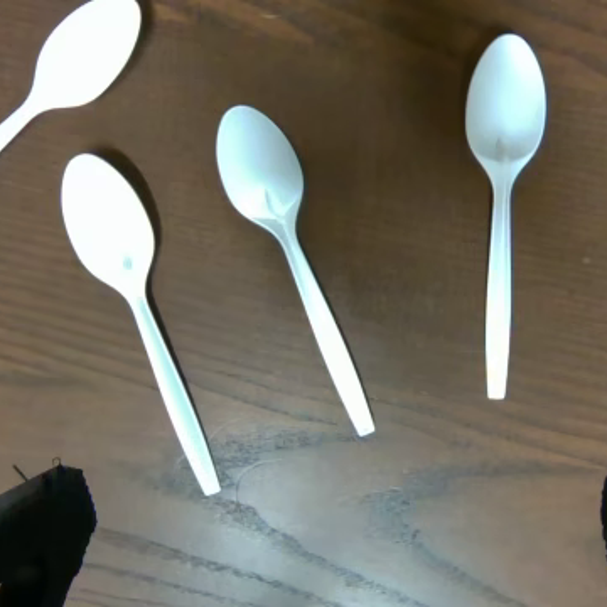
If the gripper needs to retreat from the white handle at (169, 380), does it go right or left from the camera's viewpoint? -> Right.
To slide the white handle toward the centre of the photo, which side of it should you push on, right or left? -> Left.
